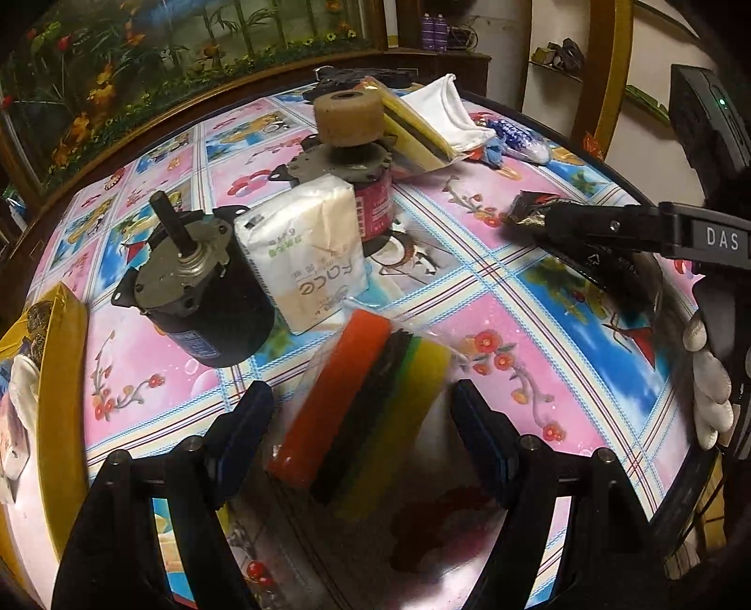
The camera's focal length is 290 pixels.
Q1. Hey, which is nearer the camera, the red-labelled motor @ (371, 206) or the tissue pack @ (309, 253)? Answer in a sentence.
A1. Between the red-labelled motor @ (371, 206) and the tissue pack @ (309, 253), the one that comes first in depth is the tissue pack.

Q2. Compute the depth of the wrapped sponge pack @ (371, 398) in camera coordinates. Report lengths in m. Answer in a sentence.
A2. The range from the camera to the wrapped sponge pack @ (371, 398) is 0.11 metres.

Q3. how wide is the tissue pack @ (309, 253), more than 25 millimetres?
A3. yes

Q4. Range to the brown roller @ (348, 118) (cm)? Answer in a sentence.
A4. From the viewpoint of this photo, the brown roller @ (348, 118) is 11 centimetres away.

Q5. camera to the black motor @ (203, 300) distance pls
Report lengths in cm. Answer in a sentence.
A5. Measured from the camera, the black motor @ (203, 300) is 10 centimetres away.

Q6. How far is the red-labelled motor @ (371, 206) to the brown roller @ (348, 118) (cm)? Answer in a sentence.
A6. The straight-line distance between the red-labelled motor @ (371, 206) and the brown roller @ (348, 118) is 5 centimetres.

